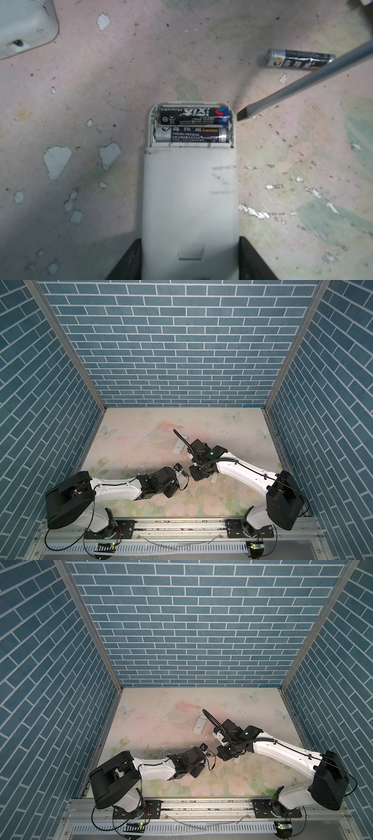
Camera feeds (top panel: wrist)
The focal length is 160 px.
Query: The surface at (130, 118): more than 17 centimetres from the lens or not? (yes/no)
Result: no
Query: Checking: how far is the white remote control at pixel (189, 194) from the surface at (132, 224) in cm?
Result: 4.5 centimetres
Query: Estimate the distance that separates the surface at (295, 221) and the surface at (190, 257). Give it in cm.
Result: 6.8 centimetres
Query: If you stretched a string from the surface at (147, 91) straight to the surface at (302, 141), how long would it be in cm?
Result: 11.0 centimetres
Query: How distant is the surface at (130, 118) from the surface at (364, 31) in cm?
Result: 17.7 centimetres
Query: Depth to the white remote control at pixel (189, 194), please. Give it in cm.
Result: 8.4 centimetres
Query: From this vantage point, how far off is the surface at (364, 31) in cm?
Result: 12.0 centimetres
